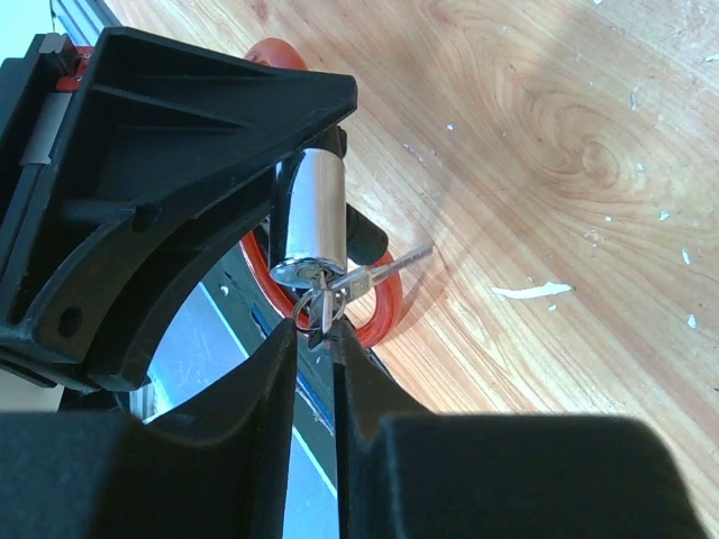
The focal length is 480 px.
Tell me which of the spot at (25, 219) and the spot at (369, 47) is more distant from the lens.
The spot at (369, 47)
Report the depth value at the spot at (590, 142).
~161 mm
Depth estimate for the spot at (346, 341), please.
~118 mm
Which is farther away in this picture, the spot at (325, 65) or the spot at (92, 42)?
The spot at (92, 42)
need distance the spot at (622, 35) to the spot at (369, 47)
~108 mm
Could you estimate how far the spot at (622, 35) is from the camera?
~144 mm
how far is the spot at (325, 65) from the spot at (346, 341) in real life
~174 mm
